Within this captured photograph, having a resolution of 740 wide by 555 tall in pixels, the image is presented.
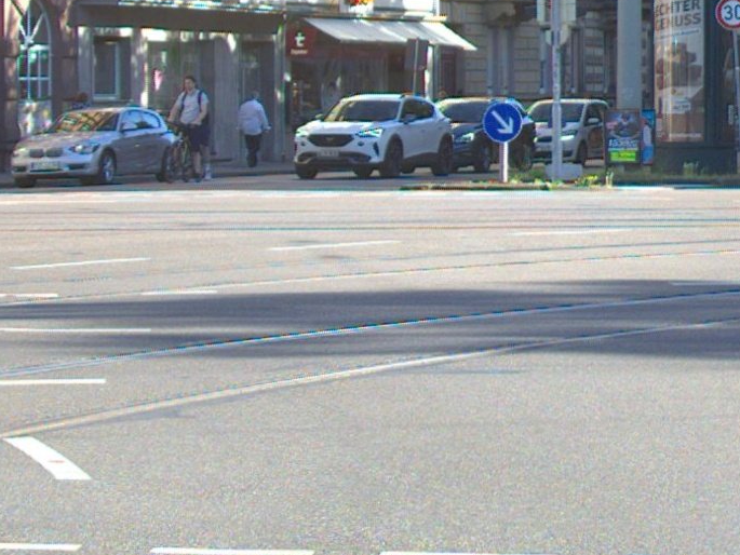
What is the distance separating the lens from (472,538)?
11303 millimetres

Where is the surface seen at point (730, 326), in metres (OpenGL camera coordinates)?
(1.93, -0.26, -19.75)

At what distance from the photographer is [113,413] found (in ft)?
49.9

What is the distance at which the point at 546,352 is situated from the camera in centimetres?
1827

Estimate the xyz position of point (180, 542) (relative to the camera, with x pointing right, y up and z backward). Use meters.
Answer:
(-0.57, -0.80, -11.33)

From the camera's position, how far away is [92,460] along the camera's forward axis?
1345 cm

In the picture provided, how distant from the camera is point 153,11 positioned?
78905 mm

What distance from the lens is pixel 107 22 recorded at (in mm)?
76908

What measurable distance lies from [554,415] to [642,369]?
221 centimetres

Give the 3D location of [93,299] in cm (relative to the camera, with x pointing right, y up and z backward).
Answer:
(-168, -13, -2274)

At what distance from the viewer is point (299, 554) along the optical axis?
36.3 feet

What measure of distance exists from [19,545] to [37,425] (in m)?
3.73

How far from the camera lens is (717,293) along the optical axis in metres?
22.9

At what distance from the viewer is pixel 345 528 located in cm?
1158
